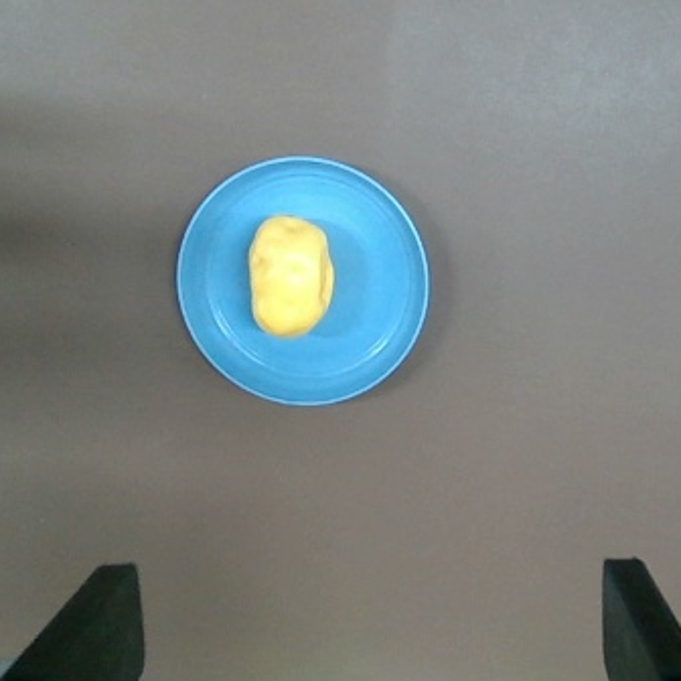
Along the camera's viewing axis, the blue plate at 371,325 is 64 centimetres out.
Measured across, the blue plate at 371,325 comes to 20 centimetres.
